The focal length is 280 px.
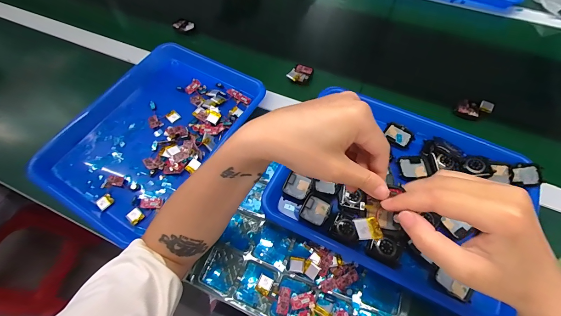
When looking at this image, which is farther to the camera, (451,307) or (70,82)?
(70,82)

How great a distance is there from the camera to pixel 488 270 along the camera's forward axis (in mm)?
185

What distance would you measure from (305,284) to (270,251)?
6.3 centimetres

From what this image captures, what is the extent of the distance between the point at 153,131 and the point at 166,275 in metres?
0.274

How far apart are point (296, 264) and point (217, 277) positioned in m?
0.107

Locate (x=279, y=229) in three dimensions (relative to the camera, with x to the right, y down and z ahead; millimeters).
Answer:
(-2, 99, 382)

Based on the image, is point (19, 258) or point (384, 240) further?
point (19, 258)

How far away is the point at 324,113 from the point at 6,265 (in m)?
1.607

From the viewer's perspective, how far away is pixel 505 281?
184 millimetres

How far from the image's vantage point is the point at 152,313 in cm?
25.4

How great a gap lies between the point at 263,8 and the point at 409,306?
59.06 inches

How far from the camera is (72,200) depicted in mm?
426

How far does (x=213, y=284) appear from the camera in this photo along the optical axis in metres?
0.360

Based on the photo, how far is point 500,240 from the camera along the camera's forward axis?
0.179 metres

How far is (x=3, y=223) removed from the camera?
2.572 feet

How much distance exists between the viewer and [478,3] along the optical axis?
0.608 metres

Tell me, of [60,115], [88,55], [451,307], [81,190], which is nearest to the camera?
[451,307]

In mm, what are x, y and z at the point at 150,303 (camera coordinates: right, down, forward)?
(-120, 134, 256)

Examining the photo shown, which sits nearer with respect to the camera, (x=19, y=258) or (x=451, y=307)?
(x=451, y=307)

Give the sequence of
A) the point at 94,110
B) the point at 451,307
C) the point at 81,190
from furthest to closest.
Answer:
the point at 94,110
the point at 81,190
the point at 451,307

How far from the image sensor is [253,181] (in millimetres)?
262

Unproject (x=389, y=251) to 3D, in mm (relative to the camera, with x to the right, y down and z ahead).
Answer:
(135, 116, 343)

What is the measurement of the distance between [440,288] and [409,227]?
0.180 m
